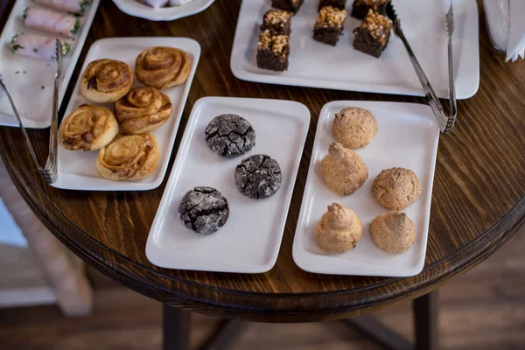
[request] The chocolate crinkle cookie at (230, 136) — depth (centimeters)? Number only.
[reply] 109.1
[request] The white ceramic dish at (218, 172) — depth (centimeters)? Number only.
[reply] 109.5
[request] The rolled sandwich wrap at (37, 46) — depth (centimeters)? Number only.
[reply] 119.4
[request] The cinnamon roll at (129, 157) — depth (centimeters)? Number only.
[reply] 108.0
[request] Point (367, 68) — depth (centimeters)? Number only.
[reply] 116.5
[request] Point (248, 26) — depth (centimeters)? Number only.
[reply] 120.4
